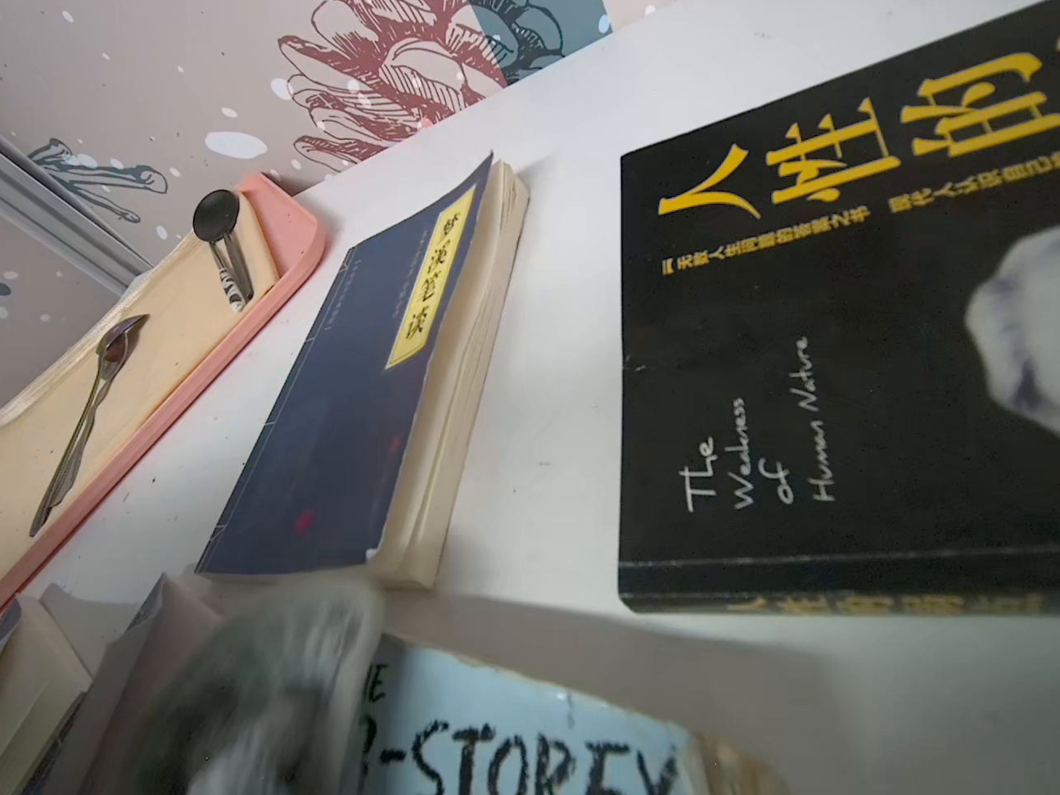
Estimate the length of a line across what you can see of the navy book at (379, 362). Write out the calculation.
True span ≈ 19.9 cm
Edge pixels: (279, 574), (470, 173)
Span in the image = √((470 − 279)² + (574 − 173)²) = 444 px
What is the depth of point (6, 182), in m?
0.569
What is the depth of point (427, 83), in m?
0.423
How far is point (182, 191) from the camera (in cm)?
56.0
